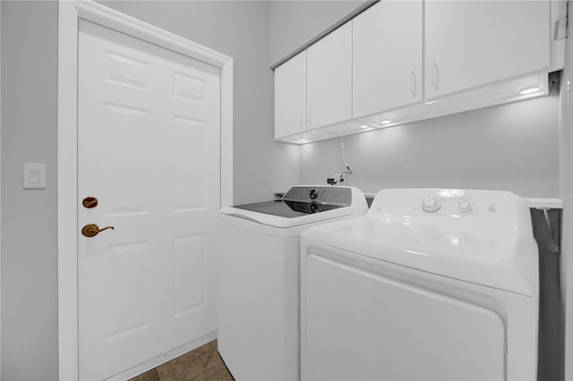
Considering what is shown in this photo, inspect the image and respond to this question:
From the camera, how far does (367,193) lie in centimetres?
176

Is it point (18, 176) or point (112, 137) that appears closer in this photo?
point (18, 176)

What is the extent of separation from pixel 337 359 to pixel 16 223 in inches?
63.0

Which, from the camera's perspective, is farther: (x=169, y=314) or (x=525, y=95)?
(x=169, y=314)

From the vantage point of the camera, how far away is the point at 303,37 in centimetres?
180

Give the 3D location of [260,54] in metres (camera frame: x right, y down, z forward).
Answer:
(-0.23, -1.23, 2.12)

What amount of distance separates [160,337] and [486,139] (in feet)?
7.80

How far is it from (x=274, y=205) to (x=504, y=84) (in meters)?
1.28

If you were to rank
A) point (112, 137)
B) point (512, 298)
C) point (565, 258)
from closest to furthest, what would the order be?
point (512, 298) → point (565, 258) → point (112, 137)

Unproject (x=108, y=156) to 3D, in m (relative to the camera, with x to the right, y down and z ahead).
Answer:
(-1.09, -0.21, 1.44)

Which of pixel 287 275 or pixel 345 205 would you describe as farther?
pixel 345 205

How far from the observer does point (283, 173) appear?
90.1 inches

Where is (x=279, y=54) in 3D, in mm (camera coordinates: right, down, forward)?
(-59, -1190, 2047)

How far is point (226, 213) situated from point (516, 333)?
4.06 ft

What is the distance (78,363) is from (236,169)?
153 cm

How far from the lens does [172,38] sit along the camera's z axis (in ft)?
5.28

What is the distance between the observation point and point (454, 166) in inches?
54.7

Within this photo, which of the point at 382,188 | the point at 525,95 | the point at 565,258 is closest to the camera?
the point at 565,258

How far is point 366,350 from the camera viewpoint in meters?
0.78

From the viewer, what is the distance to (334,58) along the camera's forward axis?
1.60m

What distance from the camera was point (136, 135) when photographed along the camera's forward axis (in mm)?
1541

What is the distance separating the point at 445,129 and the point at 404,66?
0.48 metres

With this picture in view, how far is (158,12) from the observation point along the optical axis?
1563 mm
